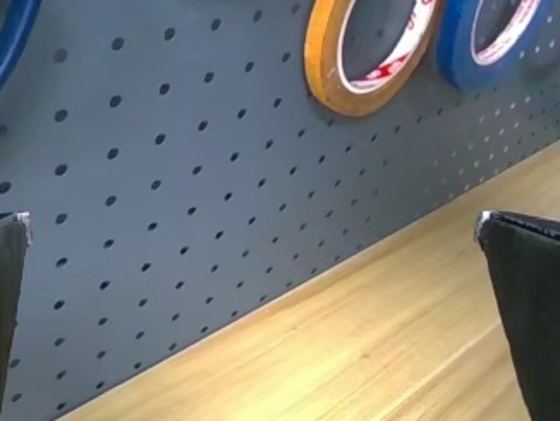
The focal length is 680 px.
**Question:** From this vantage point, how far off is the surface at (552, 36)?
Options: 54 cm | 29 cm | 102 cm | 15 cm
**Answer:** 54 cm

**Question:** i need the depth for the surface at (165, 215)
Options: 32 cm | 126 cm | 51 cm | 80 cm
**Answer:** 32 cm

**Question:** How far off is the surface at (351, 36) from whoever took this picture?
Options: 24 cm | 16 cm | 11 cm | 35 cm
**Answer:** 35 cm

